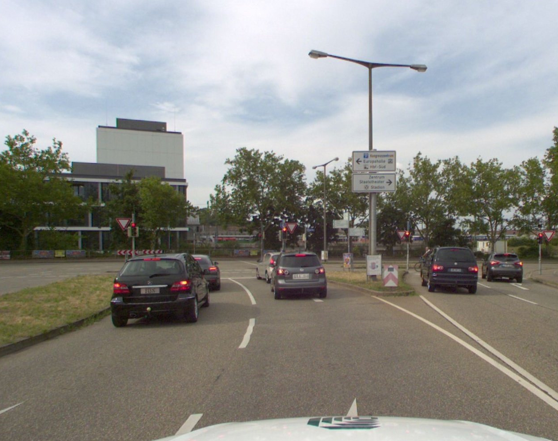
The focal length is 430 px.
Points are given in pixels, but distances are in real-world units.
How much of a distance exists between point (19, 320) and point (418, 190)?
52918mm

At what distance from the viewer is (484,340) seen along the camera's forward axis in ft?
23.0

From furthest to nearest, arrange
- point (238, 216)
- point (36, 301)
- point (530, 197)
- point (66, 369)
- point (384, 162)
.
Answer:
1. point (530, 197)
2. point (238, 216)
3. point (384, 162)
4. point (36, 301)
5. point (66, 369)

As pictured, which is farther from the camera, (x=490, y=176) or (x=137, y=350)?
(x=490, y=176)

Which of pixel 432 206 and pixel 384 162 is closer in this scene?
pixel 384 162

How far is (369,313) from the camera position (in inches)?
411

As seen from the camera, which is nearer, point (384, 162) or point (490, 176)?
point (384, 162)

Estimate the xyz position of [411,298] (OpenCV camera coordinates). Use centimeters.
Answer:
(434, 250, 1346)

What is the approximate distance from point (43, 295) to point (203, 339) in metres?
8.43

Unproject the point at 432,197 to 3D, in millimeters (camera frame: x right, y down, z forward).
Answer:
(23631, -3557, 63722)

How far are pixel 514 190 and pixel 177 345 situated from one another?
68046 millimetres

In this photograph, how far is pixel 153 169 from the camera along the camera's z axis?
242 feet

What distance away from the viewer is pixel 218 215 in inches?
2097

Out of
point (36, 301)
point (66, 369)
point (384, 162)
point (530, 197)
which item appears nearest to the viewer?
point (66, 369)

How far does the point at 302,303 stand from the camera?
514 inches

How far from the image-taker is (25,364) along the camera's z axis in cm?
694

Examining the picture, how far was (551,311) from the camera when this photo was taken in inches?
408

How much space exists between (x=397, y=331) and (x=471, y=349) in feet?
6.04

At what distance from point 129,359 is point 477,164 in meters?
63.7

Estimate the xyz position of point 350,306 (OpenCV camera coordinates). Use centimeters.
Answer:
(206, 242, 1196)

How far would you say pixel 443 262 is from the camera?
14.9 meters

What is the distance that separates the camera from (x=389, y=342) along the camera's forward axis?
7.14 m

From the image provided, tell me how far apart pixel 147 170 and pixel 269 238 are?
2815 cm
